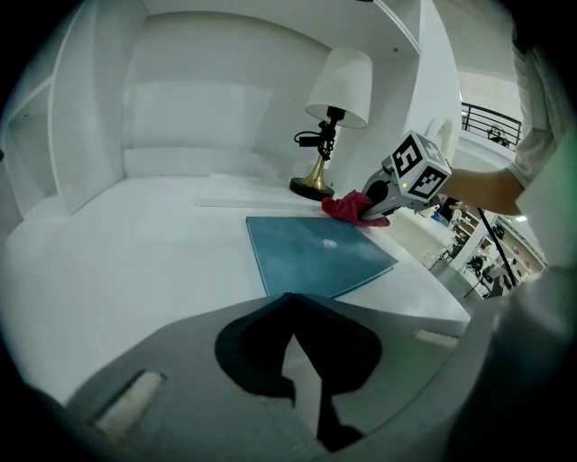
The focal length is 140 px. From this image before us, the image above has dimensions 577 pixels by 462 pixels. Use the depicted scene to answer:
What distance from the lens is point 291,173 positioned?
0.441 m

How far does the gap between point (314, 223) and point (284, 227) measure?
62 mm

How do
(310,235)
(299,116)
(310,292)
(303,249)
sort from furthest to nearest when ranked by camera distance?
1. (299,116)
2. (310,235)
3. (303,249)
4. (310,292)

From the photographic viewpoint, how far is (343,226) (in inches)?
10.13

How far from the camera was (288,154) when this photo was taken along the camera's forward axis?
0.419 m

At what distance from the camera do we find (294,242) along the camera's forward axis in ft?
0.572

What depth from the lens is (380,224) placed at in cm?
27.9

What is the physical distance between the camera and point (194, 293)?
92 millimetres

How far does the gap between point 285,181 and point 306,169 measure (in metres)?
0.098

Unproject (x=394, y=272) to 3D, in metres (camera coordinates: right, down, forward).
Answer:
(0.162, 0.068, 0.175)

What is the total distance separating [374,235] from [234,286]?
297mm

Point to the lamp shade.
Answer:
[342, 86]

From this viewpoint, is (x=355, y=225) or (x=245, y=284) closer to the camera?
(x=245, y=284)

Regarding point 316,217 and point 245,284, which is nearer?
point 245,284

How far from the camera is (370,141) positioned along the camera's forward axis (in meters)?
0.325

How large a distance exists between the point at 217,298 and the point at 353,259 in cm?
16.4

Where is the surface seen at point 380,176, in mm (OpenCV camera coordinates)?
(186, -109, 241)

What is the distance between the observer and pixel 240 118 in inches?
12.06
